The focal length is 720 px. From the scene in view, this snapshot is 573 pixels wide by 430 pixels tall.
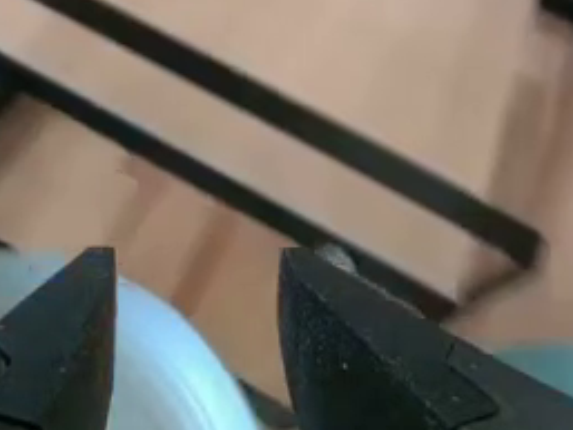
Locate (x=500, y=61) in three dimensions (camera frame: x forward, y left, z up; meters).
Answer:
(0.286, -0.078, 0.058)

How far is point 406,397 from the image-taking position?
0.233 feet

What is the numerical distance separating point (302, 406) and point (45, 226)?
0.893 feet

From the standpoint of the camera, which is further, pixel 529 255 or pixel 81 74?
pixel 81 74

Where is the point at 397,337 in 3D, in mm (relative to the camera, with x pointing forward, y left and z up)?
(80, -11, -13)

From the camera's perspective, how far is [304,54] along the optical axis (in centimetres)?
25.2

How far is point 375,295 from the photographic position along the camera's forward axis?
0.301ft

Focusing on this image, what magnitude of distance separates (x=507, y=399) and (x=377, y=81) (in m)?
0.199

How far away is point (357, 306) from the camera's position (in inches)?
3.45

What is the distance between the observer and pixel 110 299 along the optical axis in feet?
0.292

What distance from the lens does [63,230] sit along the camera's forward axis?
34.5 cm

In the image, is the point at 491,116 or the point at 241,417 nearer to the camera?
the point at 491,116

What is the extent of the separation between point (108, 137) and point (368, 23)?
0.112 meters

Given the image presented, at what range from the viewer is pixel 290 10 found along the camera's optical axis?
0.263 m

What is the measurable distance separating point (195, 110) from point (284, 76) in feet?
0.123

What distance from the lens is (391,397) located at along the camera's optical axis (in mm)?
74

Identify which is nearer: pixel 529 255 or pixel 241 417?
pixel 529 255

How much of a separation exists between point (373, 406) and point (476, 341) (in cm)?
33.3

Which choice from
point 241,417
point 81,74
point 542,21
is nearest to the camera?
point 81,74

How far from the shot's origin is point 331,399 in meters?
0.089

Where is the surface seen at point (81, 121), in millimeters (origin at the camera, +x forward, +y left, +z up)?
(217, 64, 29)

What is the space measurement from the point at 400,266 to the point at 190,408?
13.6cm

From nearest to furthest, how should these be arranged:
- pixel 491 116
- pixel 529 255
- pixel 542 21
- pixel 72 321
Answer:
pixel 72 321 < pixel 529 255 < pixel 491 116 < pixel 542 21
